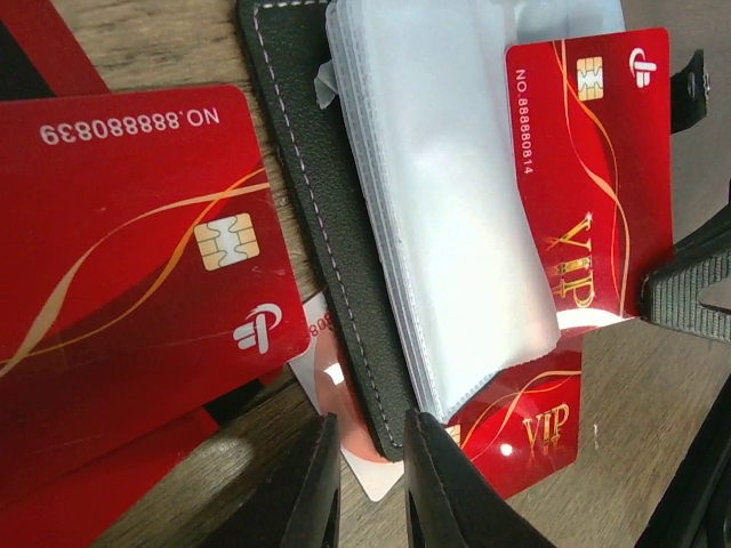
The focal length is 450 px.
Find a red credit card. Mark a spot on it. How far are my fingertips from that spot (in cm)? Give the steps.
Where the fingertips would meet: pixel (372, 440), depth ~ 9.5 cm
Red credit card: pixel (151, 296), depth ~ 7.5 cm
Forward = object depth - fingertip depth = 7.5 - 9.5 = -2.0 cm
Right of the fingertips ~ -3.7 cm
Down from the fingertips ~ -3.2 cm
Distance = sqrt(forward**2 + right**2 + down**2) = sqrt((-2.0)**2 + (-3.7)**2 + (-3.2)**2) = 5.3 cm
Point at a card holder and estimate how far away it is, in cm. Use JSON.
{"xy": [282, 33], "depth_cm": 8.4}
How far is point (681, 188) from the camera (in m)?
0.231
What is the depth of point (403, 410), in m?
0.108
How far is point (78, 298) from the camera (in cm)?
6.8
